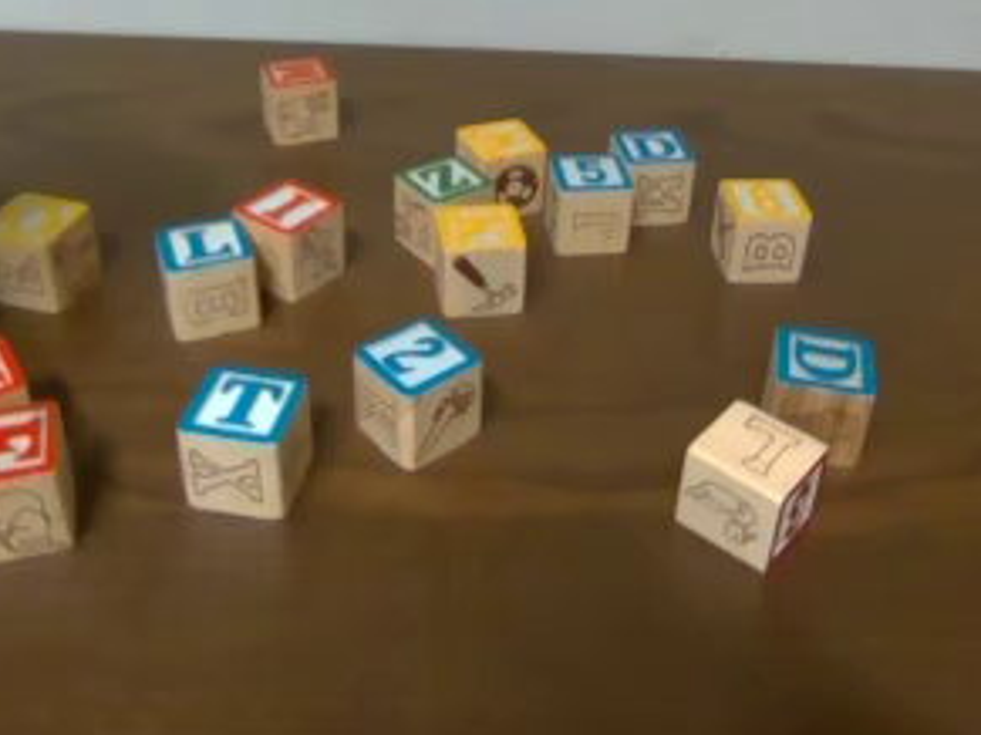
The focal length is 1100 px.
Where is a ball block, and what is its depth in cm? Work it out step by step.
Position in the image: (244, 436)
Endpoints: (246, 369), (246, 514)
Size in pixels = 514 − 369 = 145 px
Actual size ≈ 4.2 cm
Depth = focal length × actual size ÷ size in pixels = 1100 × 4.2 ÷ 145 = 31.9 cm
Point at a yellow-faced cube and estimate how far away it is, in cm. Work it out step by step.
Position in the image: (35, 237)
Endpoints: (38, 193), (38, 308)
Size in pixels = 308 − 193 = 115 px
Actual size ≈ 4.2 cm
Depth = focal length × actual size ÷ size in pixels = 1100 × 4.2 ÷ 115 = 40.2 cm
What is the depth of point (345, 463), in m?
0.340
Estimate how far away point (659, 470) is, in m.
0.345
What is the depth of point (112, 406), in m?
0.356
